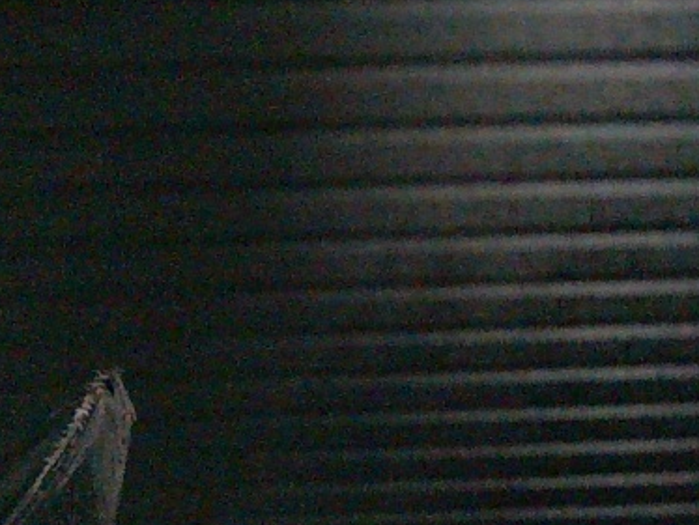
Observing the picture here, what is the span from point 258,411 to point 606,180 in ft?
0.56

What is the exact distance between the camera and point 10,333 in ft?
0.96

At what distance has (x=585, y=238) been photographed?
287 millimetres

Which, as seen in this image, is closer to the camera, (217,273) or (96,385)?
(96,385)

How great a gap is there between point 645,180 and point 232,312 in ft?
0.54

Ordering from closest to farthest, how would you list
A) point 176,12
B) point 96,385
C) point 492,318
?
point 96,385 → point 176,12 → point 492,318

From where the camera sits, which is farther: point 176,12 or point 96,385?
point 176,12

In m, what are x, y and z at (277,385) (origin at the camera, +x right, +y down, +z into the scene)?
(-0.030, 0.051, 0.316)

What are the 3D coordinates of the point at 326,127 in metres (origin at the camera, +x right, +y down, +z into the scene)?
(-0.008, -0.047, 0.261)

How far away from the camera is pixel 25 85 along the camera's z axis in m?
0.25

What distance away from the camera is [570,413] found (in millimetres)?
331

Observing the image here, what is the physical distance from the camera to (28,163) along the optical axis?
0.26 metres

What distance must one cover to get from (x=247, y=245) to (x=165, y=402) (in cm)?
8.1

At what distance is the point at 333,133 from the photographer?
262 mm

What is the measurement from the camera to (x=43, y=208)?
0.27 meters

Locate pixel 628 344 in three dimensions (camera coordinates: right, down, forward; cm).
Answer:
(11.7, 3.4, 31.3)

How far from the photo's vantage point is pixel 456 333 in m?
0.31

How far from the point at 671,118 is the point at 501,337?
4.25 inches

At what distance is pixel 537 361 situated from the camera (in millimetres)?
317

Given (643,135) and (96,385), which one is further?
(643,135)

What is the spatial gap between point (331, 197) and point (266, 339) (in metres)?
0.07

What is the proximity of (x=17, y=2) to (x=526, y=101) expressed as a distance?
0.17 m

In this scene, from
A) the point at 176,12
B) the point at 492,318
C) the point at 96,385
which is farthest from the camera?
the point at 492,318
